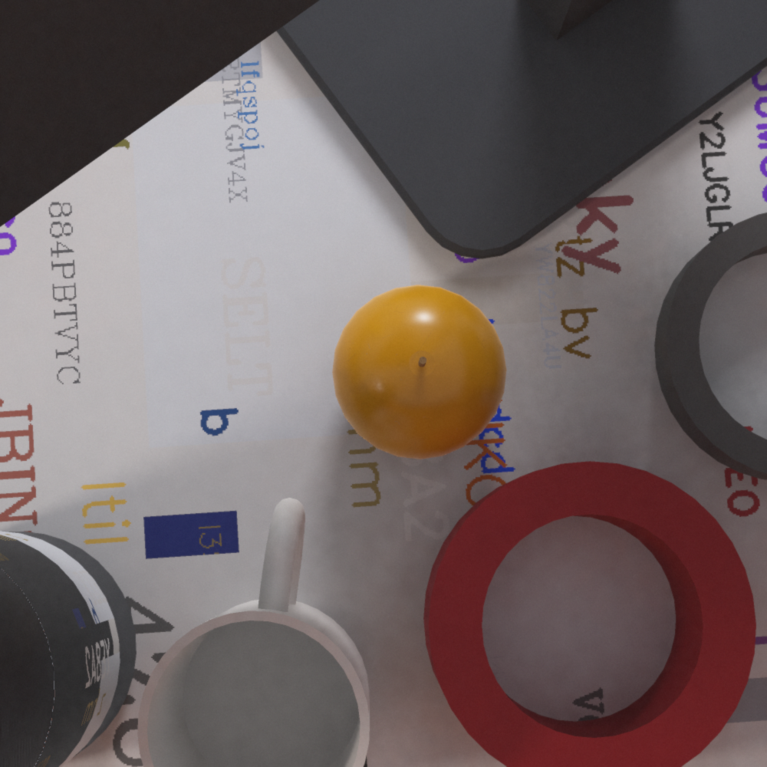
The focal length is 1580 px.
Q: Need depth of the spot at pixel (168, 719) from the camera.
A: About 540 millimetres.
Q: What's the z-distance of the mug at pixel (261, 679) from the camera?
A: Its depth is about 584 millimetres.
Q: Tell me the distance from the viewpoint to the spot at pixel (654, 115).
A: About 600 millimetres.
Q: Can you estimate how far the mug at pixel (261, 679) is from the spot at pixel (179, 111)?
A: Somewhere around 218 millimetres.
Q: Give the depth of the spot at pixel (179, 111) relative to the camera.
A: I'd estimate 608 millimetres.
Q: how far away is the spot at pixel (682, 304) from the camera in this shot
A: It's about 579 millimetres away.
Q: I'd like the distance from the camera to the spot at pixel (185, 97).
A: That's 609 millimetres.
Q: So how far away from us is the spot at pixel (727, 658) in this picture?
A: The camera is 543 millimetres from the spot at pixel (727, 658).
